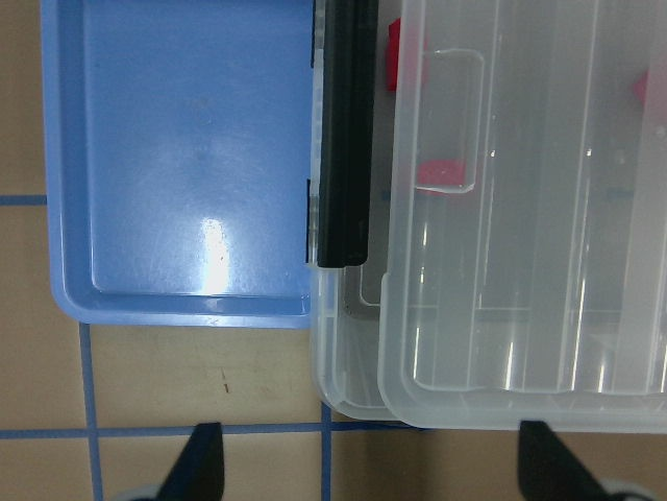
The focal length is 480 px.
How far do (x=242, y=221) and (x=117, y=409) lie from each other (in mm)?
230

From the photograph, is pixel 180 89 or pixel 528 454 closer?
pixel 528 454

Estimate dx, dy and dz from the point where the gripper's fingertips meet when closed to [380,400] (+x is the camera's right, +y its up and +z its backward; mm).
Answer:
(17, -41, -160)

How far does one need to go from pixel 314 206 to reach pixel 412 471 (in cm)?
34.2

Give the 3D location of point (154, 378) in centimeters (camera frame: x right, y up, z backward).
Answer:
(-18.3, -12.8, -48.2)

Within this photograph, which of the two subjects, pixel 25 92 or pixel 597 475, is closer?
pixel 25 92

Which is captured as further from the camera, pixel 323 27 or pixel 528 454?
pixel 323 27

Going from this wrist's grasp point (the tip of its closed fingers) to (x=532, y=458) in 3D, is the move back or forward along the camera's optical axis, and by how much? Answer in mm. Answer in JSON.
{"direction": "back", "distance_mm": 25}

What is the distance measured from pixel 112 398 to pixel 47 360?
73mm

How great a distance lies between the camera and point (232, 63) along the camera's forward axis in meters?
0.444

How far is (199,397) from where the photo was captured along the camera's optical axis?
1.596 feet

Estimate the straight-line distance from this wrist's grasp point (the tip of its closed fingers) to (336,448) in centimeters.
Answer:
37.0

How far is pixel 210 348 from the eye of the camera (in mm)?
480

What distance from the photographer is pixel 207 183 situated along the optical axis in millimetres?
458

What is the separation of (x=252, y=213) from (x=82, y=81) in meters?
0.194

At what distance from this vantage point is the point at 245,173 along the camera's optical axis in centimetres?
45.8

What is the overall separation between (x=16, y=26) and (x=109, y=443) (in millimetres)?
407

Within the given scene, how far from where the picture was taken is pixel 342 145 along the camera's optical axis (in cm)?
29.1

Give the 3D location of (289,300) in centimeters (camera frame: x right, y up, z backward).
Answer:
(-4.8, -4.9, -47.4)

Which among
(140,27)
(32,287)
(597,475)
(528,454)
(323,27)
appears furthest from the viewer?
(597,475)

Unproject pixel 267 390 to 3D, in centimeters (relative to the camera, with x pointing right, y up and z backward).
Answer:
(-7.1, -14.2, -48.9)

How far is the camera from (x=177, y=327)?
47.5cm

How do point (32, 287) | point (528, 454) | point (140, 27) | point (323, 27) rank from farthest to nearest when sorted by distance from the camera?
point (32, 287) > point (140, 27) > point (323, 27) > point (528, 454)

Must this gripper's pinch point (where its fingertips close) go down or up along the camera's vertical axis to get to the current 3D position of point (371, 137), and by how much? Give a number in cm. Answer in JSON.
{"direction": "up", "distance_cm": 12.9}

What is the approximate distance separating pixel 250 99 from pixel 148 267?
7.40 inches

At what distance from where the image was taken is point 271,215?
0.464 m

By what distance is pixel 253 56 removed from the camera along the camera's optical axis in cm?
44.4
